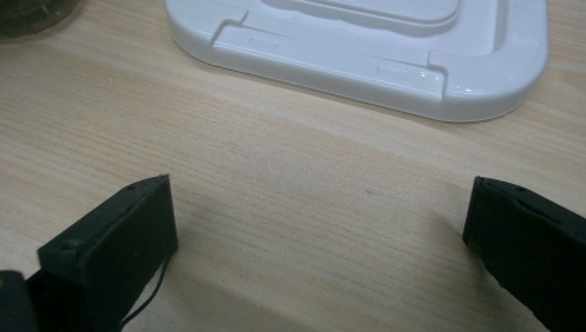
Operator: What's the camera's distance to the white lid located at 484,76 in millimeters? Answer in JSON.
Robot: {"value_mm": 112}
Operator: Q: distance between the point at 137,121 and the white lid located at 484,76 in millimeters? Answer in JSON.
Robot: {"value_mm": 134}
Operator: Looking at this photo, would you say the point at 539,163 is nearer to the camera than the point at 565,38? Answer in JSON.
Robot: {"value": true}
